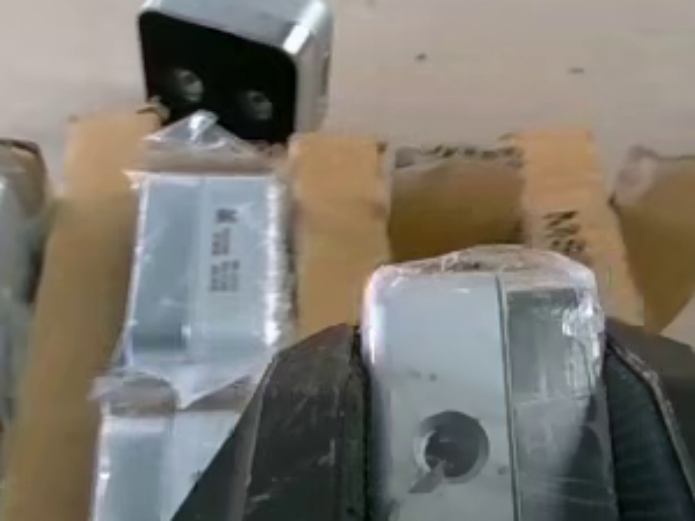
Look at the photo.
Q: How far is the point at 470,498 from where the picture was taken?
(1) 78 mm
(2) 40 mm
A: (1) 78 mm
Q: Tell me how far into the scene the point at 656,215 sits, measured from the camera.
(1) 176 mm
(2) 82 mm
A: (1) 176 mm
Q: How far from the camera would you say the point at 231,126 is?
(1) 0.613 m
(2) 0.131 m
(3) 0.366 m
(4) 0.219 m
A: (4) 0.219 m
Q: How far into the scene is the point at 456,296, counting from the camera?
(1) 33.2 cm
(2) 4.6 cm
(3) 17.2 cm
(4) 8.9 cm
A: (4) 8.9 cm
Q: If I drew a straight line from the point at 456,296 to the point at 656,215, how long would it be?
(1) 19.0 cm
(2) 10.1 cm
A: (2) 10.1 cm
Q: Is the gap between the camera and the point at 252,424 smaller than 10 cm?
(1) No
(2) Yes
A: (2) Yes
